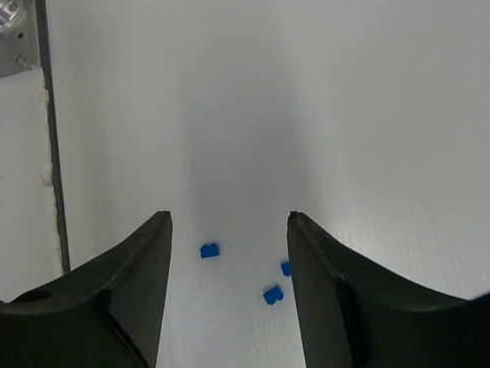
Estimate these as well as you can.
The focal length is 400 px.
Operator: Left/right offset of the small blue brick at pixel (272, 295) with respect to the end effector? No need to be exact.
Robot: 3 cm right
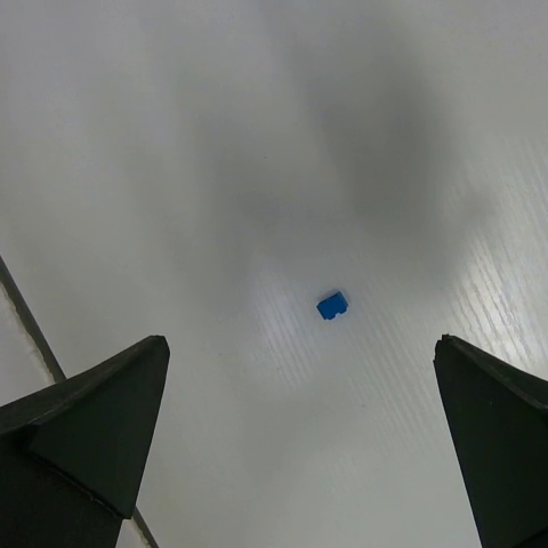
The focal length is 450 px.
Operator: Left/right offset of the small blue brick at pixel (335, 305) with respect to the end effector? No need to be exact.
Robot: 2 cm right
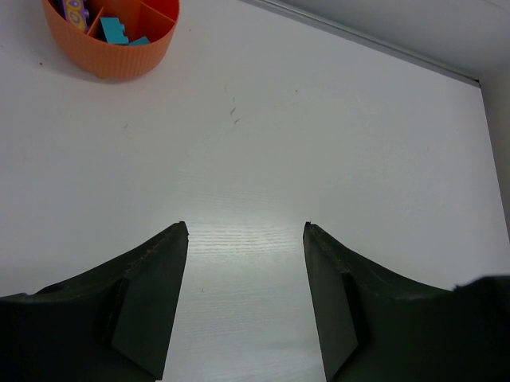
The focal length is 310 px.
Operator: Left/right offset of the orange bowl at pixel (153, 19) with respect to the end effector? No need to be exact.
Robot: 12 cm left
